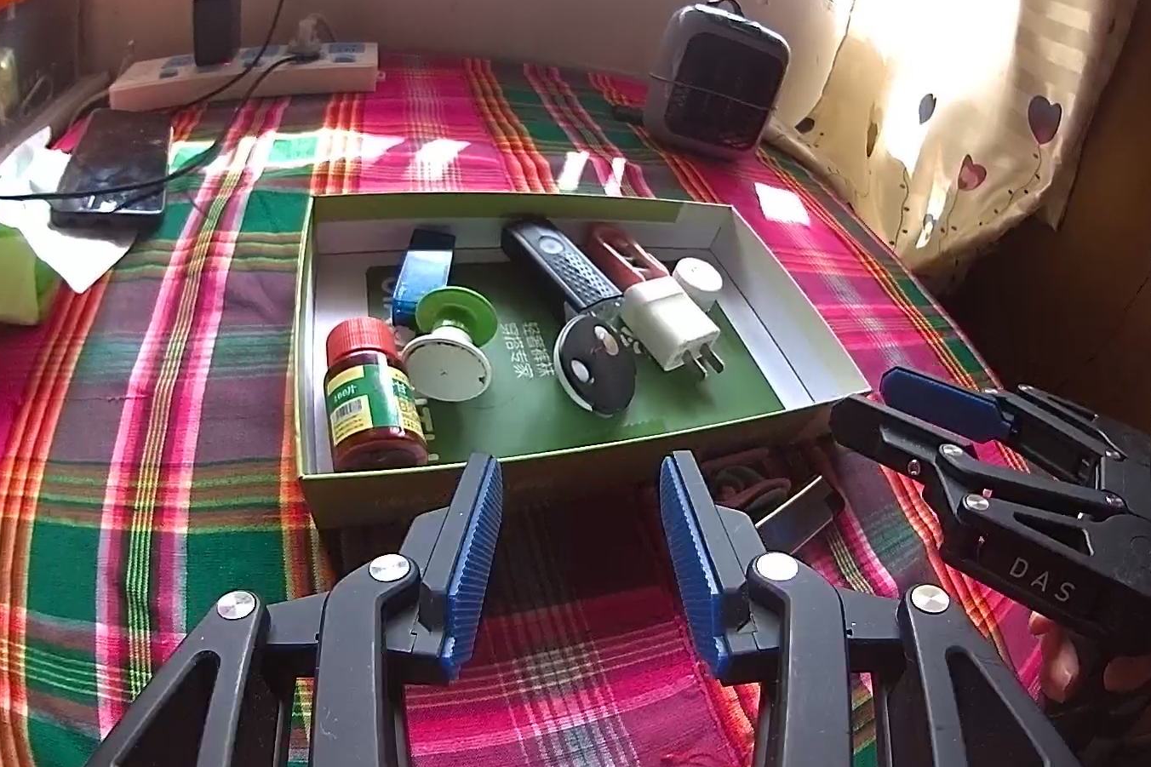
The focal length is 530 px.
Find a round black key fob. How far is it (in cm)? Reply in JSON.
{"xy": [596, 367], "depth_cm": 21.0}
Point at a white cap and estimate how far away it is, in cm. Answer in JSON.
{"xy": [698, 282], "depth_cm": 26.9}
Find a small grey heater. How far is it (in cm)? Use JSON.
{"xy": [715, 82], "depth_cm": 40.5}
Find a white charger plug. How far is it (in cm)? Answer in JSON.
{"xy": [668, 326], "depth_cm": 23.7}
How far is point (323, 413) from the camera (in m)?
0.18
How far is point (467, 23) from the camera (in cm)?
48.4
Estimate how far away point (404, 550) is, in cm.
8.3
